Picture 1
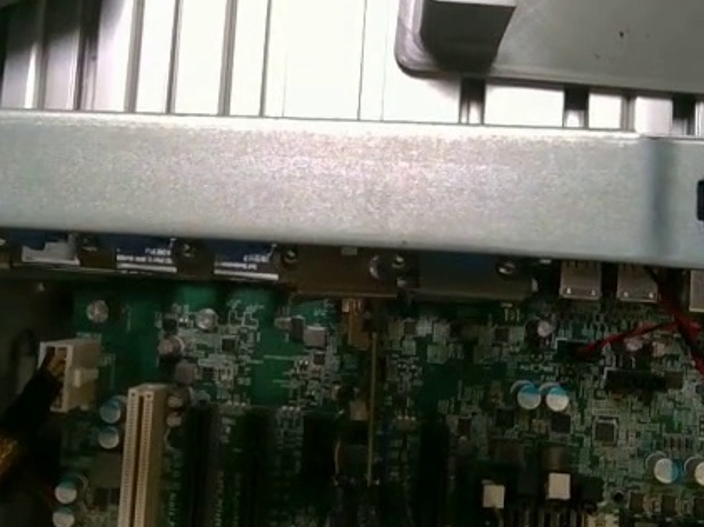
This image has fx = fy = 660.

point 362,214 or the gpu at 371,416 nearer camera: point 362,214
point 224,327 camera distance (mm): 238
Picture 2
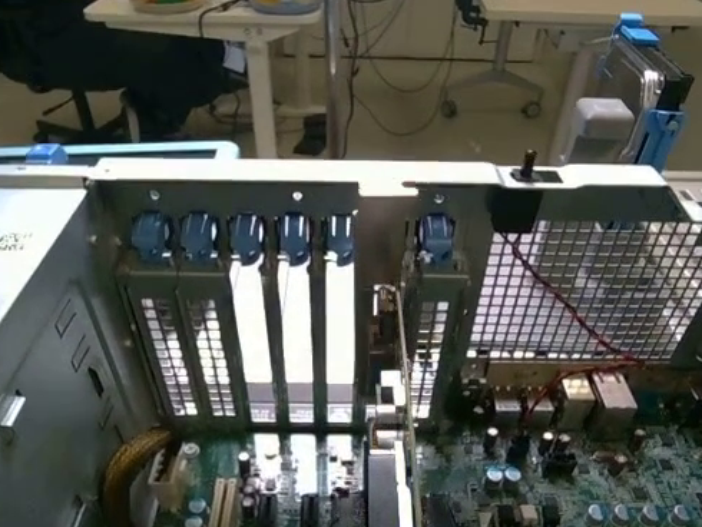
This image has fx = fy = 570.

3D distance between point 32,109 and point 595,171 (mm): 3030
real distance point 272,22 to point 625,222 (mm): 1356
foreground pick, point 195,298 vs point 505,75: point 195,298
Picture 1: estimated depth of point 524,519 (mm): 224
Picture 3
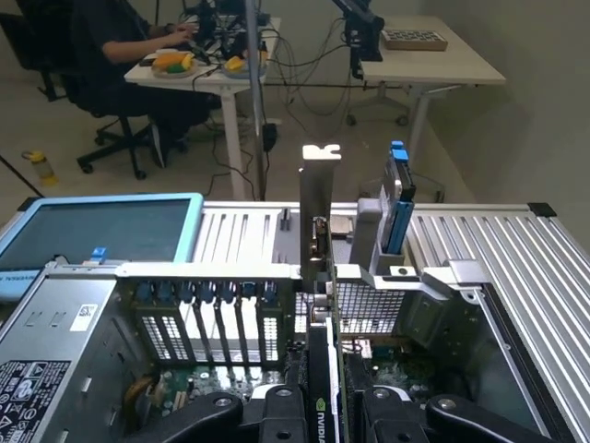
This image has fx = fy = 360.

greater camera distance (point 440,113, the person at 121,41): point 440,113
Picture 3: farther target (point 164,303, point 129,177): point 129,177
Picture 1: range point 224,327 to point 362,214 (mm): 163
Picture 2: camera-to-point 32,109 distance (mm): 2695
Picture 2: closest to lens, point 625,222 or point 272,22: point 625,222
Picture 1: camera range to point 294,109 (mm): 256
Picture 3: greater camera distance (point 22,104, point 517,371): point 22,104
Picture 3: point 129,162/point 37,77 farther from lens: point 37,77
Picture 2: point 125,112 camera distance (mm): 2066
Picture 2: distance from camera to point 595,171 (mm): 228
